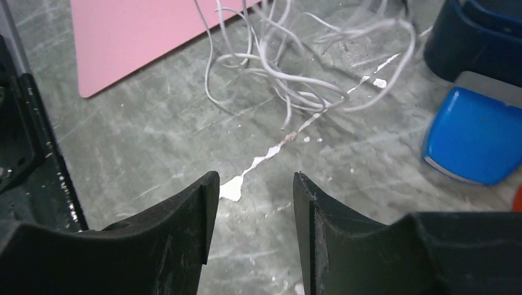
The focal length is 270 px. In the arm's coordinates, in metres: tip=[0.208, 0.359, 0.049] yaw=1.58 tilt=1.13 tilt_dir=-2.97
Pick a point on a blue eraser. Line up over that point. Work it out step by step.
Blue eraser: pixel (472, 147)
Spot straight below the gripper: (274, 185)
Gap right in the image ~ 0.110 m
Gap up in the image ~ 0.015 m
Image right, in the arm's axes = (cos(yaw), sin(yaw)) = (cos(1.58), sin(1.58)) = (-0.009, 1.000)
Image up, in the arm's axes = (-sin(yaw), cos(yaw)) = (-1.000, -0.009)
Move = gap right * image right + gap up * image up = 0.110 * (-0.009, 1.000) + 0.015 * (-1.000, -0.009) = (-0.016, 0.110) m
Goal = tip + move = (0.208, 0.359) + (-0.016, 0.110) = (0.192, 0.469) m
Length of the move = sqrt((-0.016)**2 + 0.110**2) = 0.111 m
Lined up already (within 0.02 m)? 0.111 >= 0.02, so no
